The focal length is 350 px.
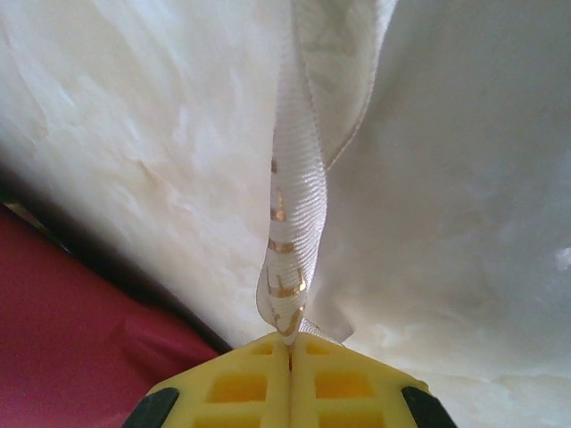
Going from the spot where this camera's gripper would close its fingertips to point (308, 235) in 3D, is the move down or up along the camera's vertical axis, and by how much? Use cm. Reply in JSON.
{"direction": "up", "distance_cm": 3.1}

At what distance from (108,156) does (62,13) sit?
1.84 inches

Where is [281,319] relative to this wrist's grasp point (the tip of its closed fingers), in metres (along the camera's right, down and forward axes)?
(-0.002, -0.010, -0.007)

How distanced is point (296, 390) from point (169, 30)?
72 millimetres

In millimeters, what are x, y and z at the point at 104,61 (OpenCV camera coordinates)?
(-44, -38, 84)

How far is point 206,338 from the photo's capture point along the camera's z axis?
21.9 cm

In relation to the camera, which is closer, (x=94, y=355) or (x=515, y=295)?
(x=515, y=295)

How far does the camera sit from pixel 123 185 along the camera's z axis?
0.13 m

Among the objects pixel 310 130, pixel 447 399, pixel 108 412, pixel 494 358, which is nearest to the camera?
pixel 310 130

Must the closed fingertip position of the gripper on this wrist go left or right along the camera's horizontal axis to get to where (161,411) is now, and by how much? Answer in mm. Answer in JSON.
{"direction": "left", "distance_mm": 21}

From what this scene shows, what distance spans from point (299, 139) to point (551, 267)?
5.0 cm

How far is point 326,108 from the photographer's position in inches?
2.42

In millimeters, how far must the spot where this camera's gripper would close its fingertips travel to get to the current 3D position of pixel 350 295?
23

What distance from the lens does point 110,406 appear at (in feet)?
0.51

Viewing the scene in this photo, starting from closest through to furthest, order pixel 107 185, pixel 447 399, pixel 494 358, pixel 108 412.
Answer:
pixel 494 358 → pixel 447 399 → pixel 107 185 → pixel 108 412

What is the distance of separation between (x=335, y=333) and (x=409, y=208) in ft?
0.23

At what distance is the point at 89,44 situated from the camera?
8.2 cm

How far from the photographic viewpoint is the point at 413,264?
0.08m

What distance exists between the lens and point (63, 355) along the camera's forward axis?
15.1 cm

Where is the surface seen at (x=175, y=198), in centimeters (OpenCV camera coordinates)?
(-3.6, -0.6, 11.4)

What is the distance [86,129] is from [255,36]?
0.08 meters

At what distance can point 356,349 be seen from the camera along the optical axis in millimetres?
122

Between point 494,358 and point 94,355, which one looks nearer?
point 494,358

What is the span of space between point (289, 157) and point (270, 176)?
15mm

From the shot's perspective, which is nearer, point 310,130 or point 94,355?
point 310,130

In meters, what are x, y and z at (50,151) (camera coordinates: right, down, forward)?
(-0.095, -0.027, 0.140)

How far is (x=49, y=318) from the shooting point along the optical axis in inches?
6.03
